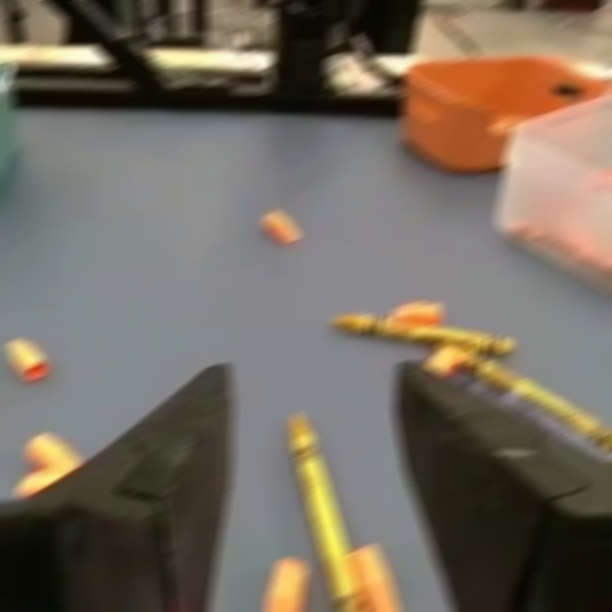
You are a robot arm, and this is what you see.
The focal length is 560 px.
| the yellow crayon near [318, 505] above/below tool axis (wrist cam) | Down by 0.093 meters |
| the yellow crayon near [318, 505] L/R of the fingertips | Right |
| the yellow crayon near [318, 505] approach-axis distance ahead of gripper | 0.077 meters |
